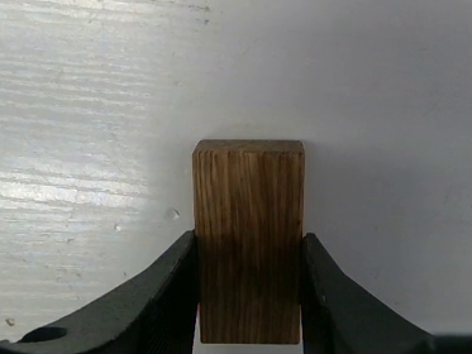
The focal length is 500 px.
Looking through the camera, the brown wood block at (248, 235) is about 13.6 cm away.
